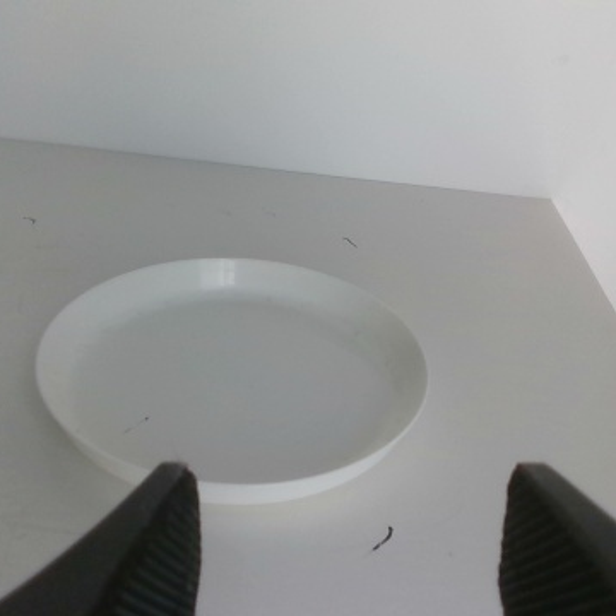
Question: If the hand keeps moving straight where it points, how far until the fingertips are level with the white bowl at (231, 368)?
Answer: About 0.257 metres, forward only.

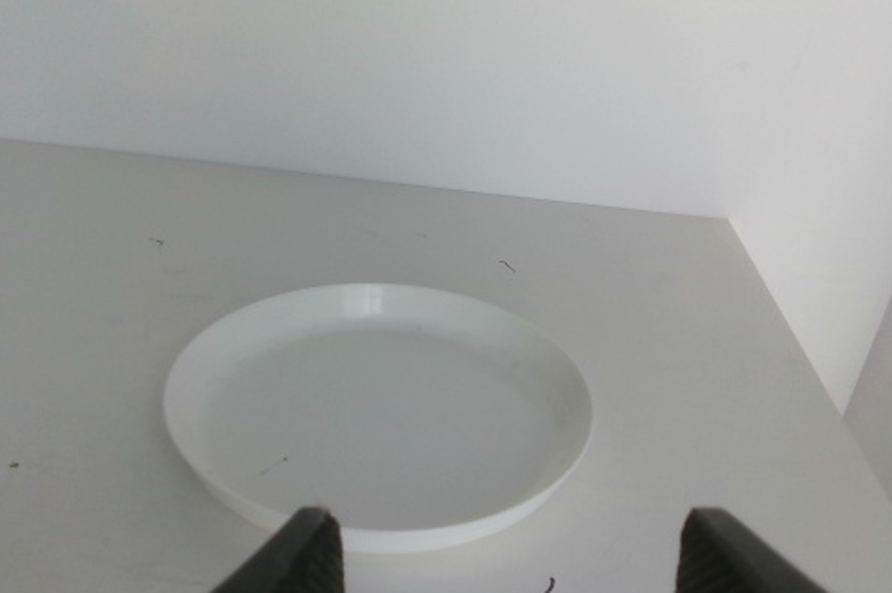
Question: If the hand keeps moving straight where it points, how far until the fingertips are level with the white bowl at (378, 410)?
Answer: About 0.254 metres, forward only.

